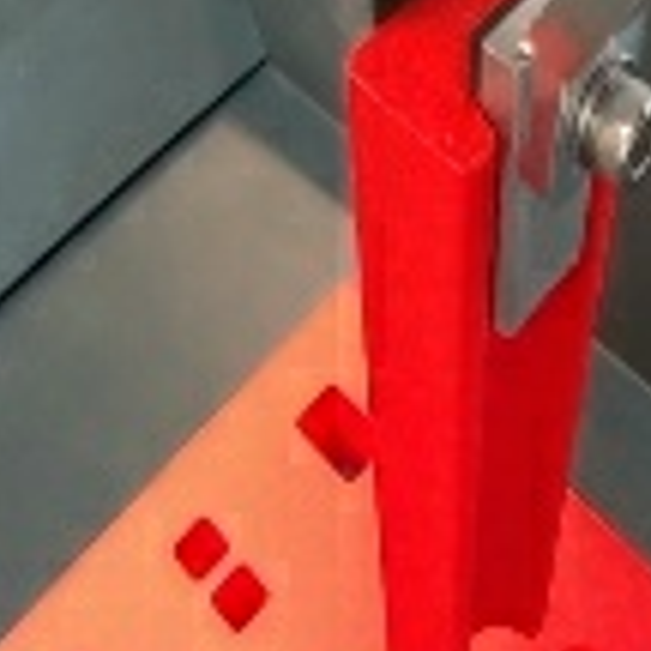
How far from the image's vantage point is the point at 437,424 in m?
0.152

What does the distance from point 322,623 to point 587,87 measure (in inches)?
10.90

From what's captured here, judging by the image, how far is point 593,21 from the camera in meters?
0.110

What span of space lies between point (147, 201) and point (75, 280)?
55mm

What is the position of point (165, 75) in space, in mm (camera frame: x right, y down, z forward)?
(-92, -109, 573)

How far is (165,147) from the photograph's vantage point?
57.5 cm

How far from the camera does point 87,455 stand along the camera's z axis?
0.477 m

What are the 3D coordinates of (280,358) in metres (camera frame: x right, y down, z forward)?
(-0.020, 0.012, 0.430)

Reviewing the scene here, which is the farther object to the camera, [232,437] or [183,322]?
[183,322]

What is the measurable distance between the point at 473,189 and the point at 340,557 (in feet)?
0.894

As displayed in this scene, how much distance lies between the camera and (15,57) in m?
0.535

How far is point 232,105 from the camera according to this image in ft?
1.934

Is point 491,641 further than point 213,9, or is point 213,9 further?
point 213,9

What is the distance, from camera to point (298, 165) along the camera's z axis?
22.03 inches

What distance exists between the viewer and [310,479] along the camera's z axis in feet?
1.305

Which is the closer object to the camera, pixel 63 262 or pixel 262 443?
pixel 262 443
